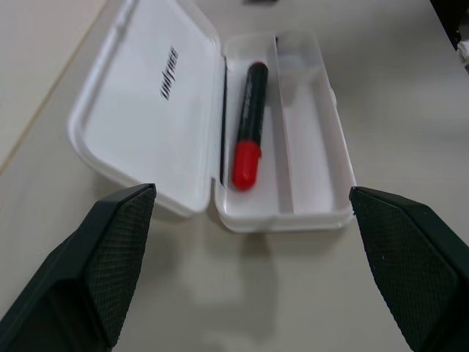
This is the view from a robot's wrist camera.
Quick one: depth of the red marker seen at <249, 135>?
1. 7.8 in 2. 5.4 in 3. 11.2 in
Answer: 1
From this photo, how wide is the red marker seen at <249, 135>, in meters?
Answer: 0.016 m
